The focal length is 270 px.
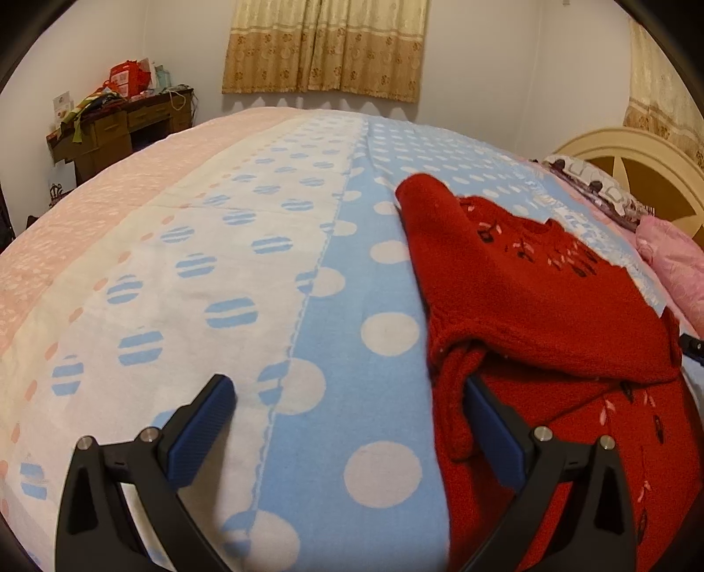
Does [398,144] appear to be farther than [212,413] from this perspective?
Yes

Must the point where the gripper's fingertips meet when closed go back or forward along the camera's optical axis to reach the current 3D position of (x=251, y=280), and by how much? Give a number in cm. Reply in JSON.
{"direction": "forward", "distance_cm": 3.0}

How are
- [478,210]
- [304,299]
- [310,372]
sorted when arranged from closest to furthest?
[310,372], [304,299], [478,210]

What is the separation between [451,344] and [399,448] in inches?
1.98

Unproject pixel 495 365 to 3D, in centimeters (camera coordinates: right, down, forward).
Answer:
(7.4, 3.2, 11.4)

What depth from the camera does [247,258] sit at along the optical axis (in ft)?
0.577

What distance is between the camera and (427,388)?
0.391ft

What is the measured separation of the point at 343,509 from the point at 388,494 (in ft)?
0.060

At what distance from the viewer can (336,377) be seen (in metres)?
0.121

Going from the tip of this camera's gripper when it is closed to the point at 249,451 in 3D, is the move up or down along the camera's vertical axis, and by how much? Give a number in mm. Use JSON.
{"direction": "down", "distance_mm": 26}

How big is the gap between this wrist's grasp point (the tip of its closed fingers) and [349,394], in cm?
1.8

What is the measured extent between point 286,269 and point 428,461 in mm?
137

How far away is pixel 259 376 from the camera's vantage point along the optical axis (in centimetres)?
11.6

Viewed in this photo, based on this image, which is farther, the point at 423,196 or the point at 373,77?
the point at 373,77

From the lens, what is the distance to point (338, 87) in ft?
4.863

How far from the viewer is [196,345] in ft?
0.396

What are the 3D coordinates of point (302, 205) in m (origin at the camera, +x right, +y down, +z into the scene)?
(-0.040, -0.090, 0.242)

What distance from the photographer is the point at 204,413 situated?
3.18 inches

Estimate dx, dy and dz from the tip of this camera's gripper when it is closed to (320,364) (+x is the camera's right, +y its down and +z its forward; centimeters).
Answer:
(-1.1, -0.5, -0.6)

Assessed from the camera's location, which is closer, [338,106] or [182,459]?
[182,459]

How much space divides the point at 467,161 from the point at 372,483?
2.084 ft

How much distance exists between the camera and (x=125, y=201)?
8.89 inches

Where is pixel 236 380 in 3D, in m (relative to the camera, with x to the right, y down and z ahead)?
(-0.049, 0.036, 0.112)

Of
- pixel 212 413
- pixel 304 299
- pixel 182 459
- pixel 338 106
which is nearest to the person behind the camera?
pixel 182 459

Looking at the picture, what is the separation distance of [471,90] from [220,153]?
211.6 centimetres

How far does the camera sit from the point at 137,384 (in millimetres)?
98
